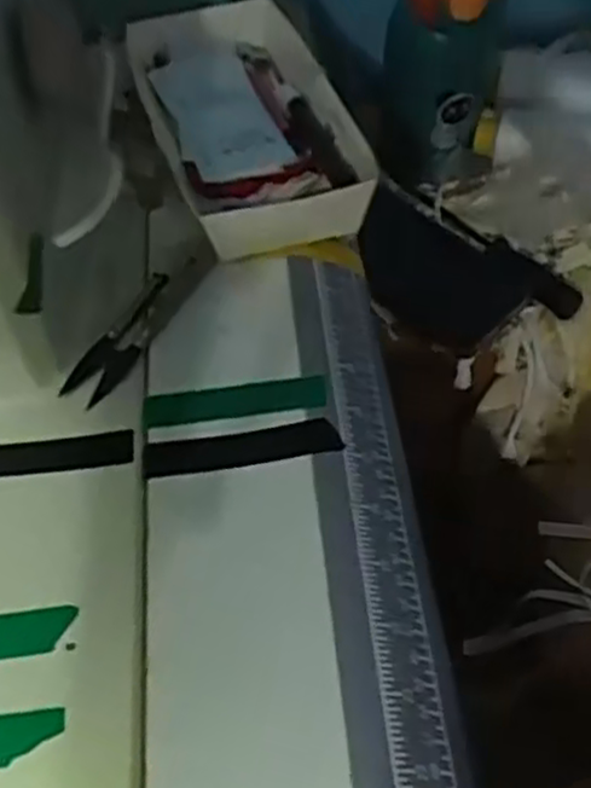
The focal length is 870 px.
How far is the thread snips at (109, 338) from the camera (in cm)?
39.9
